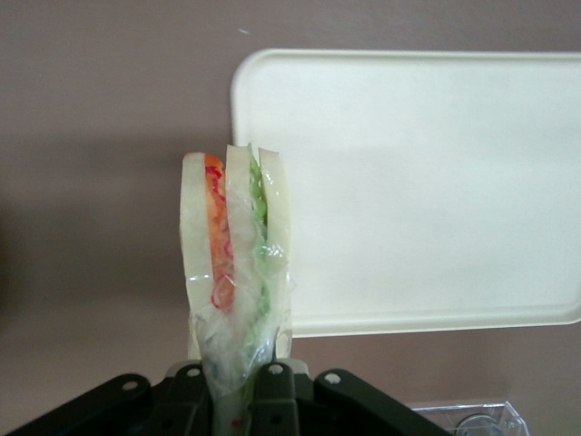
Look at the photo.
How far is point (171, 407) from the brown table at pixel (101, 136) in cm? A rough figure will do. Say it as you would aloud.
twenty-seven centimetres

How far is point (21, 35) from the sandwich at pixel (237, 246) in cm? A rough figure will do. Say it as you would aloud.
twenty-seven centimetres

How far is point (554, 406) from the tray at pixel (427, 182) in cm? A rough figure will do. Say it as you would aloud.
thirty-five centimetres

